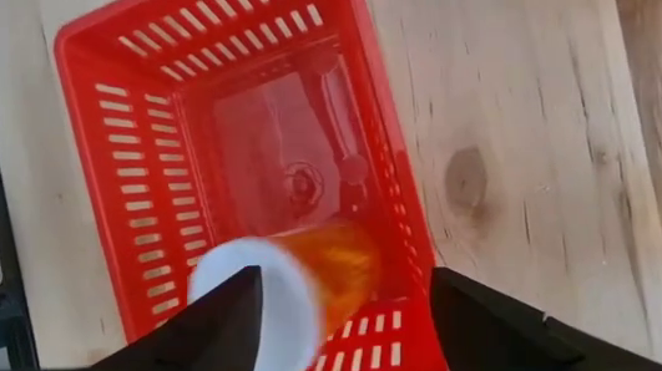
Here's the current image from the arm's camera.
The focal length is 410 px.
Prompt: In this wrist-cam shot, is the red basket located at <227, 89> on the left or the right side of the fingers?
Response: left

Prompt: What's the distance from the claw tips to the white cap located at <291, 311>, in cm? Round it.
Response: around 2 centimetres

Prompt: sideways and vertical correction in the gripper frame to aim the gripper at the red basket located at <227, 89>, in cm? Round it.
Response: left: 5 centimetres, then up: 4 centimetres

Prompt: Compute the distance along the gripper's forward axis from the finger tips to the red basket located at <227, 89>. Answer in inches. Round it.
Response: around 4 inches

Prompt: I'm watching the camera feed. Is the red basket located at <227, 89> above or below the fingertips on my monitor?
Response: above

